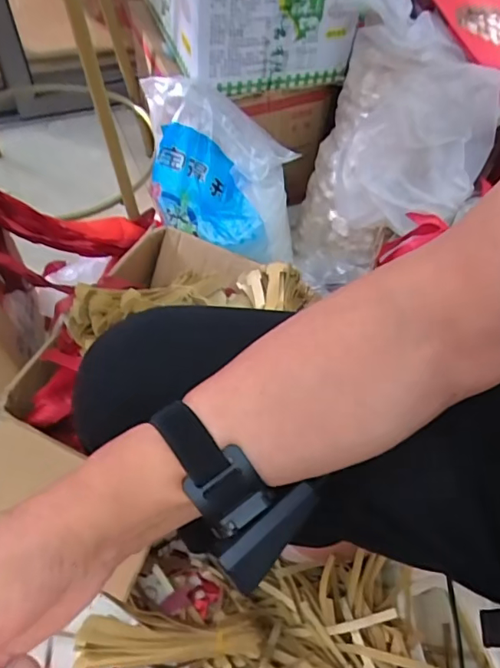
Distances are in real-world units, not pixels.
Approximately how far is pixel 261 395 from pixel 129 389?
14.8cm

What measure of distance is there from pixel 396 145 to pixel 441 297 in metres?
0.52

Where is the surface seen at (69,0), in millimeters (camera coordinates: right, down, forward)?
(-234, -432, 655)

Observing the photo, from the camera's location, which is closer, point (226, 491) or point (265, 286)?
point (226, 491)

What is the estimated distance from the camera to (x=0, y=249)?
2.090ft

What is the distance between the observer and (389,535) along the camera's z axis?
364 millimetres

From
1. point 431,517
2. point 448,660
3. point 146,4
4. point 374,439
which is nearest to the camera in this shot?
point 374,439

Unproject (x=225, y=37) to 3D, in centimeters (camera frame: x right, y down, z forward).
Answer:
(-3.9, -48.2, 82.1)

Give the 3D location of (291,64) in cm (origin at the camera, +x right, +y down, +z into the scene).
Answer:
(7.2, -47.2, 88.4)

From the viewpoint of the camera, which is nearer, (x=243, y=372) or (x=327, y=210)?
(x=243, y=372)

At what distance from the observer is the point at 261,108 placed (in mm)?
901

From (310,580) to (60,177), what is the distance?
0.92 meters

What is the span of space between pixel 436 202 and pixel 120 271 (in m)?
0.50

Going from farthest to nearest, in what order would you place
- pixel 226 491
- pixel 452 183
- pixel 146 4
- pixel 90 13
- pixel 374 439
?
pixel 90 13, pixel 146 4, pixel 452 183, pixel 374 439, pixel 226 491

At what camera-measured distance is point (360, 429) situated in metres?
0.28

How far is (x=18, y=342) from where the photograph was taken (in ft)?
2.42

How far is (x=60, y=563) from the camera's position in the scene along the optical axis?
22.8 cm

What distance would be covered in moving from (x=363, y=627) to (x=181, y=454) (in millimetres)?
456

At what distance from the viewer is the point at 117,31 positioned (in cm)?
102.4

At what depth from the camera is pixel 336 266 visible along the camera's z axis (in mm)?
869

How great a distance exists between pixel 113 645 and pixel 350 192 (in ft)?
2.25

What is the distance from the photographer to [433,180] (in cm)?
73.7

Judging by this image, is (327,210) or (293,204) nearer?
(327,210)
